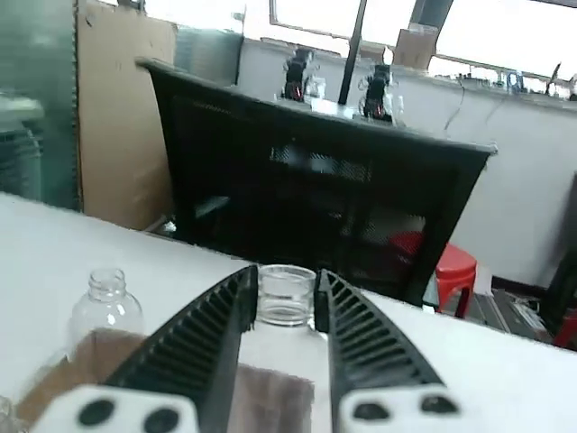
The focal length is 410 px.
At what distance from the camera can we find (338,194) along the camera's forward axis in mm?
661

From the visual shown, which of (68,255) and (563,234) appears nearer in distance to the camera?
(68,255)

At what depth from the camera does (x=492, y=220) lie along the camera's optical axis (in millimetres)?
2095

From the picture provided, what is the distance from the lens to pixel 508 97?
1928 mm

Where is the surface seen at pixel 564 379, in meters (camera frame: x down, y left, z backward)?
(0.173, -0.289, -0.418)

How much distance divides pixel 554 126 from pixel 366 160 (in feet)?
5.757

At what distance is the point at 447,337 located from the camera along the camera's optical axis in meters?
0.455

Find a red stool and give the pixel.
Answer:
(441, 261)

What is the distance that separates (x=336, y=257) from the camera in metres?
0.705

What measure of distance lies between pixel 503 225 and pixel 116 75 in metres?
1.904

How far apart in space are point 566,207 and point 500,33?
0.896 metres

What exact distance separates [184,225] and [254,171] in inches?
7.37

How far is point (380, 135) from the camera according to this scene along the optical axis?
1.940ft

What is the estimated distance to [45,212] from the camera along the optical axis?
1.994 feet

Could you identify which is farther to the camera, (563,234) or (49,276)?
(563,234)

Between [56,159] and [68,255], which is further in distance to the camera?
[56,159]

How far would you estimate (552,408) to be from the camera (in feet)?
1.236

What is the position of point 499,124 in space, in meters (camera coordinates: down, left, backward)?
(-0.413, -1.030, -1.963)
